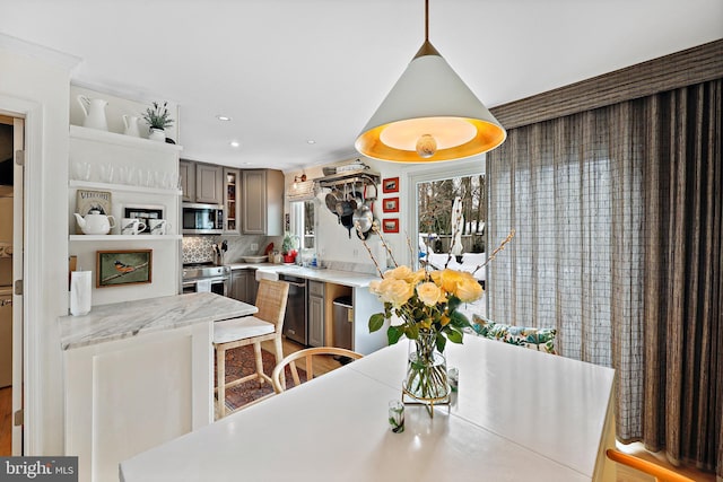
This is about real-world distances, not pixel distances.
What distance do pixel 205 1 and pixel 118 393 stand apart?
1.88 metres

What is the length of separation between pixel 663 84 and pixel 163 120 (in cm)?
319

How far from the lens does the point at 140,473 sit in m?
0.78

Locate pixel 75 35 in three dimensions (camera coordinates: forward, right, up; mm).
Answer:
(1666, -1464, 1051)

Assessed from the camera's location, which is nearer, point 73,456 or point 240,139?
point 73,456

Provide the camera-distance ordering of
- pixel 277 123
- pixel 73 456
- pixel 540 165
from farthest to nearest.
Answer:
1. pixel 277 123
2. pixel 540 165
3. pixel 73 456

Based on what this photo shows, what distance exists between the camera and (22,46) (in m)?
1.72

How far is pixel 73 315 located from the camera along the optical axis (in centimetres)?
186

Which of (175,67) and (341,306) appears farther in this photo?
(341,306)

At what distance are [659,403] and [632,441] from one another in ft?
1.00

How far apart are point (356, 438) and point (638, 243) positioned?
2.17m

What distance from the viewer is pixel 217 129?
3.20 metres

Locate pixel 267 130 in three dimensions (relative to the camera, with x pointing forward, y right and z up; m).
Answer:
(3.23, -0.93, 1.10)

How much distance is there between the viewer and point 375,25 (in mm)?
1591

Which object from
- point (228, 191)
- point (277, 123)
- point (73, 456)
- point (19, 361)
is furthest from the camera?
point (228, 191)

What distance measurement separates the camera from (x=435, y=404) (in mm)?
1093

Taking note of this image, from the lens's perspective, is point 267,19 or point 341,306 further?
point 341,306

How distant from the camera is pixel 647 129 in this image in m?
2.00

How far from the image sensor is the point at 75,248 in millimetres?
2068

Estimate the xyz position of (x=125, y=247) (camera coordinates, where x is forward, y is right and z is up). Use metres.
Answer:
(2.26, -1.64, -0.05)

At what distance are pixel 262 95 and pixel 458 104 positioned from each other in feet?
6.43

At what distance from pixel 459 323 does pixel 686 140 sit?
2007mm

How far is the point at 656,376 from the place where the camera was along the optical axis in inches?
79.2
